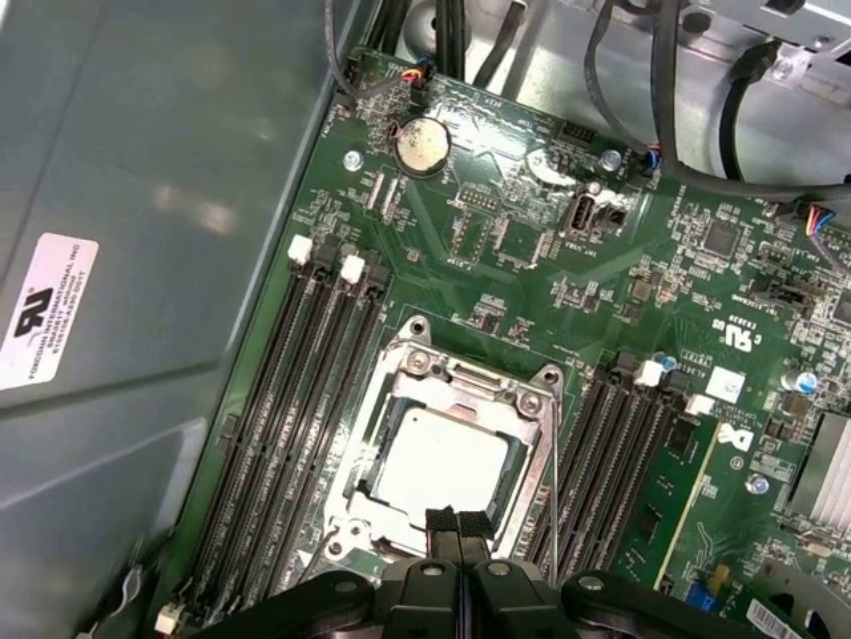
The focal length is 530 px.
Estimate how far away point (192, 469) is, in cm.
21.0
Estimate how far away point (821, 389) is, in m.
0.206
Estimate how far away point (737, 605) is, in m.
0.185
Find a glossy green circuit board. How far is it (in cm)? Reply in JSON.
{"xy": [515, 296], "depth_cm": 20.6}
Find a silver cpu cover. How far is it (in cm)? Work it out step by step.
Pixel: (450, 431)
Endpoints: (353, 429), (534, 495)
Size in pixels = √((534 − 353)² + (495 − 429)²) = 193 px
True size ≈ 7.6 cm
Depth = focal length × true size ÷ size in pixels = 530 × 7.6 ÷ 193 = 20.9 cm
